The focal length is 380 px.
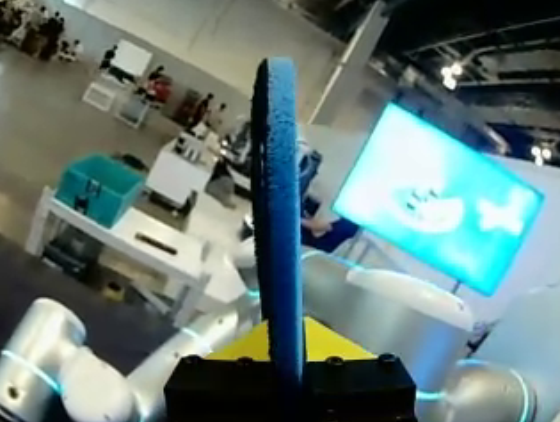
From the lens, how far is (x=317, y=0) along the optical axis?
7644mm

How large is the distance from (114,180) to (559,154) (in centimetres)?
866.6

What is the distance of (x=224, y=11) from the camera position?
24.881 ft

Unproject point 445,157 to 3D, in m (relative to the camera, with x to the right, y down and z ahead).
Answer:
(0.840, -0.260, 1.769)

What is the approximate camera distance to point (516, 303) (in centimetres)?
46.6

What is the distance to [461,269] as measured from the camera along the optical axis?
1793 millimetres

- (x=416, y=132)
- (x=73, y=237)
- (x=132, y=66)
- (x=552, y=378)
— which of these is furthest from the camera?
(x=132, y=66)

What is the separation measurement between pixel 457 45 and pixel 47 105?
7698 millimetres

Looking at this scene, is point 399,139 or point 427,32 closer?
point 399,139

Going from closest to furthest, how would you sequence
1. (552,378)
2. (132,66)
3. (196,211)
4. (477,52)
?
(552,378) < (196,211) < (477,52) < (132,66)

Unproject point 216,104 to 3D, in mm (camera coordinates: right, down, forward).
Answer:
(-1375, -2249, 7697)

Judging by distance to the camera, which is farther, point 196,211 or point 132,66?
point 132,66

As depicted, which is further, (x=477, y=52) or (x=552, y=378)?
(x=477, y=52)

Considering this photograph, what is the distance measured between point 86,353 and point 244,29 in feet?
27.596

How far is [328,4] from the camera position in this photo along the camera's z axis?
7656 mm

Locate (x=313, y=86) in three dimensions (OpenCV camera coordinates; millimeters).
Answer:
(740, -2736, 7957)

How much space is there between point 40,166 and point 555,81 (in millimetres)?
8044

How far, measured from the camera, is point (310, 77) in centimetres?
794.1

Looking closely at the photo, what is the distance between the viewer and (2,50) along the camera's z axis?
5.757 m

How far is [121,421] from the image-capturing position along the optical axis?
0.402 metres

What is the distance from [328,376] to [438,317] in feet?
0.747

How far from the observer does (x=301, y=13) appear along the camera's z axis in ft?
25.268

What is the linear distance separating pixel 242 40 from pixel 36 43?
187.74 inches
